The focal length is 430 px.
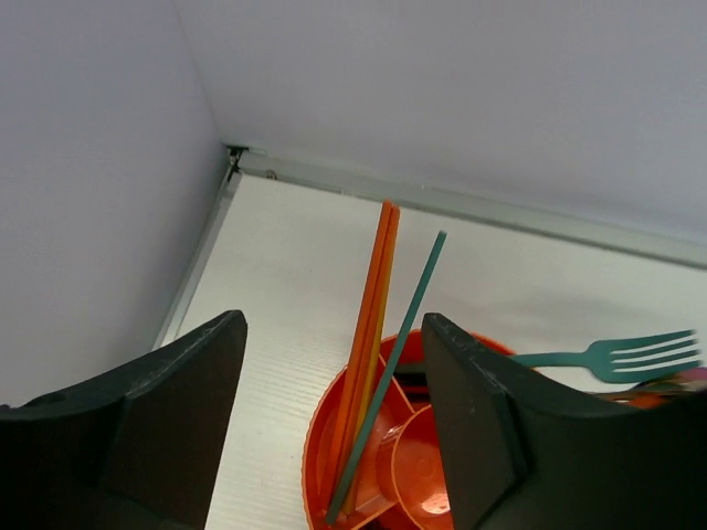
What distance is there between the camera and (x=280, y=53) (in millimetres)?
316

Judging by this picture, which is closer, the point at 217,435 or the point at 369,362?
the point at 217,435

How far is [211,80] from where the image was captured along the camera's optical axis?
357 millimetres

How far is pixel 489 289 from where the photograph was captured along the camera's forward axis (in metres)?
0.358

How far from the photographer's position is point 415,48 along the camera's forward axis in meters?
0.284

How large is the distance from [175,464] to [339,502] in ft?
0.466

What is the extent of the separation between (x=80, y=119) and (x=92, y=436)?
249 millimetres

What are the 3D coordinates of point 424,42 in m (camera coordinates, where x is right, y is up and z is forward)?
(0.049, 0.150, 0.279)

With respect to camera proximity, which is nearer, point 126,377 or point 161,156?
point 126,377

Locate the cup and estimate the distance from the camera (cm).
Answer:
(315, 453), 22.5 cm

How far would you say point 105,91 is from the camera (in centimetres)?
26.4

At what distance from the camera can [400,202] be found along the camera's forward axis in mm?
400

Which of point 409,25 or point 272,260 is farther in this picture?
point 272,260

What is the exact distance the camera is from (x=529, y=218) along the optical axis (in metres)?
0.391

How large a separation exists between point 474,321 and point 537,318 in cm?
5.2

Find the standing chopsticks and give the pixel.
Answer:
[375, 310]

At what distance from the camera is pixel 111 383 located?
0.084m

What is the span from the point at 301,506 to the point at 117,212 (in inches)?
9.42

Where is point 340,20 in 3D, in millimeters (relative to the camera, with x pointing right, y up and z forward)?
(-6, 164, 279)
